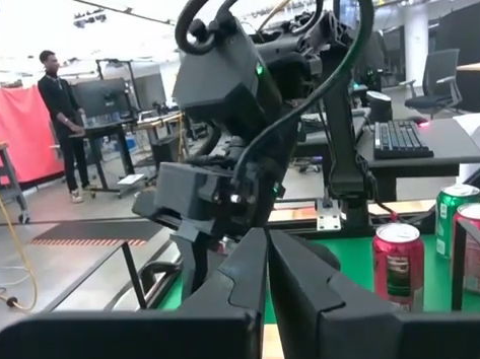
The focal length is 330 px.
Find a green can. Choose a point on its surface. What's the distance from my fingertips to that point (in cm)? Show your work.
Where the fingertips would meet: pixel (266, 243), depth ≈ 11.0 cm
Green can: pixel (460, 194), depth ≈ 52.7 cm
Ahead = object depth − fingertip depth = 52.7 − 11.0 = 41.7 cm
Right of the fingertips ≈ 35.2 cm
Down from the fingertips ≈ -0.5 cm
Distance = √(ahead² + right² + down²) = √(41.7² + 35.2² + (-0.5)²) = 54.6 cm
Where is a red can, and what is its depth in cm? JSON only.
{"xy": [399, 249], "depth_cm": 42.9}
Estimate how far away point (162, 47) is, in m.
5.28
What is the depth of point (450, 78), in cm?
367.2
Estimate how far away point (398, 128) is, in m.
1.19
